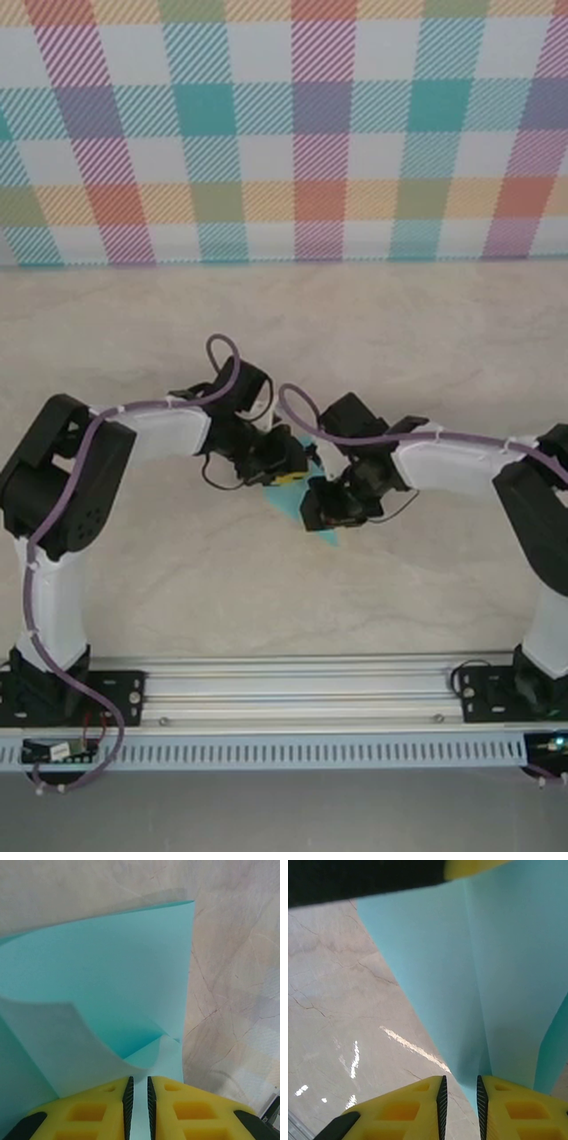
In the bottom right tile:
Aligning the TCP with the paper plane at x=525, y=965 requires a shift to the right.
From the wrist cam's viewpoint, getting the tool on the paper plane at x=525, y=965 means going up.
